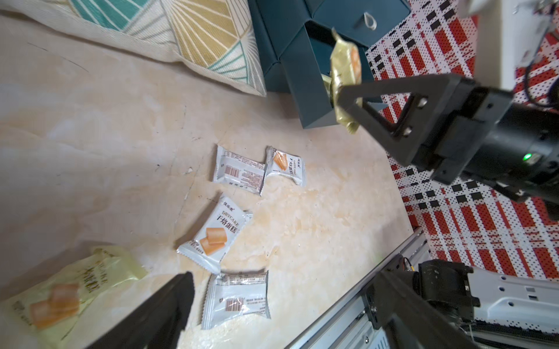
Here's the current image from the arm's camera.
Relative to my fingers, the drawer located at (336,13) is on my right.
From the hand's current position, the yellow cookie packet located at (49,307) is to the left.
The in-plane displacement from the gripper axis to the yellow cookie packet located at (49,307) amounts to 172 mm left and 61 mm down.
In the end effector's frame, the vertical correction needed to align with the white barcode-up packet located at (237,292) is 135 mm down.
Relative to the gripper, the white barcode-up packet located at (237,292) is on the left.
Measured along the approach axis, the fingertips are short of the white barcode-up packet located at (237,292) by 84 mm.
